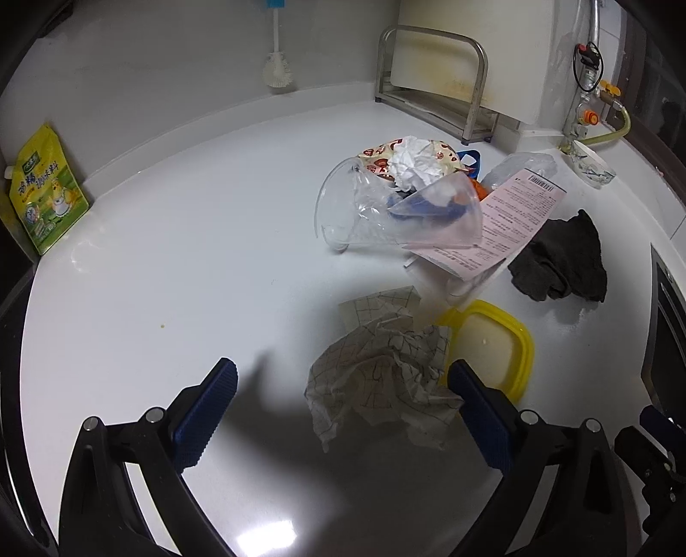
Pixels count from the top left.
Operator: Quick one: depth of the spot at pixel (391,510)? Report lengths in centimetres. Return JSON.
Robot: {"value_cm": 9.6}
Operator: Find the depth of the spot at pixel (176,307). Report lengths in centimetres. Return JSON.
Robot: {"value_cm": 16.0}
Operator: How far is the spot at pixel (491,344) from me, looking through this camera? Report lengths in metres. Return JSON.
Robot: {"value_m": 0.149}
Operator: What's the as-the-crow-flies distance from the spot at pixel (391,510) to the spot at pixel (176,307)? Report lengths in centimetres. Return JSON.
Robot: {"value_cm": 18.5}
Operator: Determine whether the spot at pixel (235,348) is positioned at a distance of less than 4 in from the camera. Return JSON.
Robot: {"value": false}
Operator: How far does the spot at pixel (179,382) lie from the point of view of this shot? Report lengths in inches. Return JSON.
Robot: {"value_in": 5.1}
